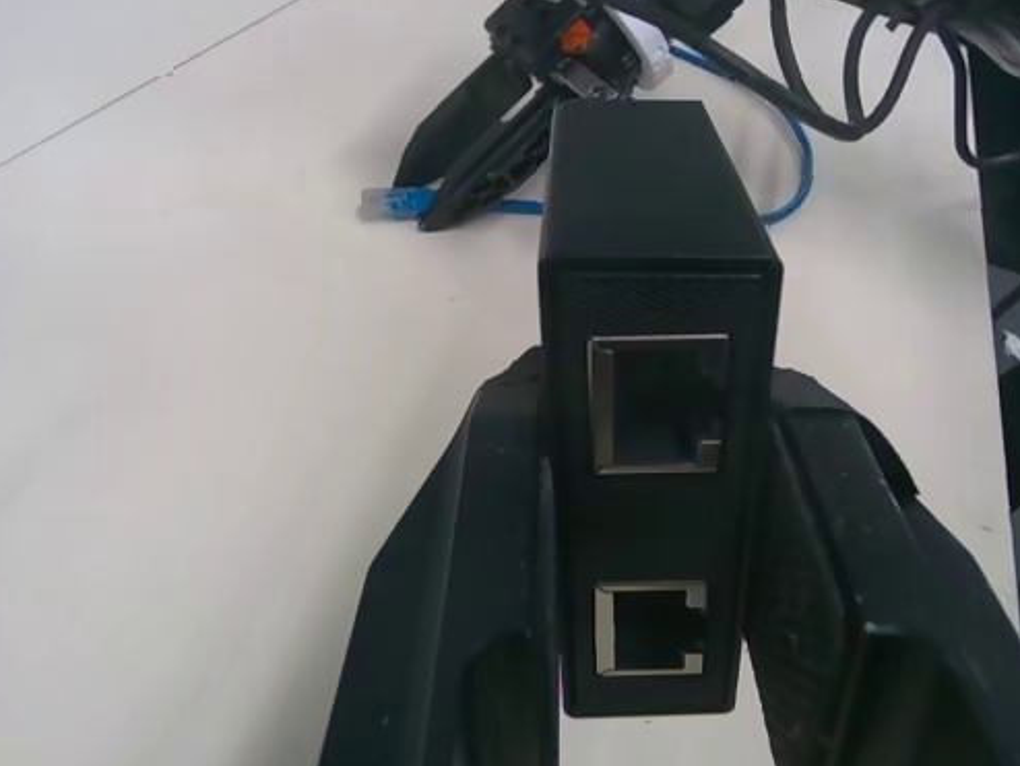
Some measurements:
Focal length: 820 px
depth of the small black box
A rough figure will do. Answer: 7 cm
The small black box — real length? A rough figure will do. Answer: 7 cm
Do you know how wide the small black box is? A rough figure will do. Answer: 2 cm
